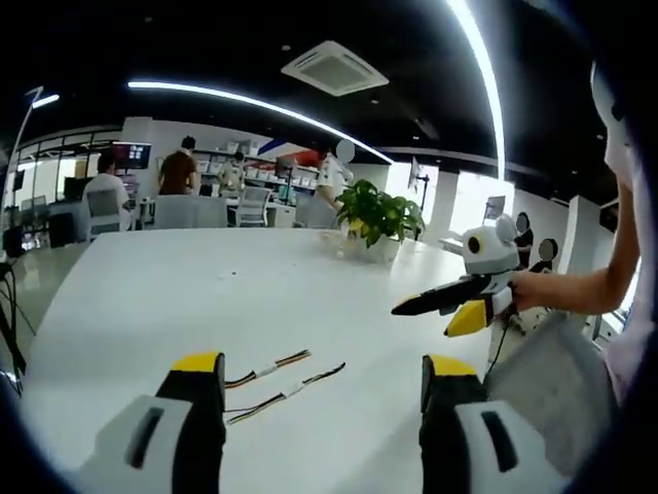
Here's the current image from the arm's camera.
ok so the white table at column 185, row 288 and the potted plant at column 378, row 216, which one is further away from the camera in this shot the potted plant
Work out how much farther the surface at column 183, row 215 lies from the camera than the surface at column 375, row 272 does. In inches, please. 11.0 inches
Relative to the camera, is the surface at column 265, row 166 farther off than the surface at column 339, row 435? yes
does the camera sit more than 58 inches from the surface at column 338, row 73 yes
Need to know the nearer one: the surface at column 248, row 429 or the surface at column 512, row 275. the surface at column 248, row 429
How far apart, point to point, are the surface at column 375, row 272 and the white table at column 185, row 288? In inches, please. 24.0 inches
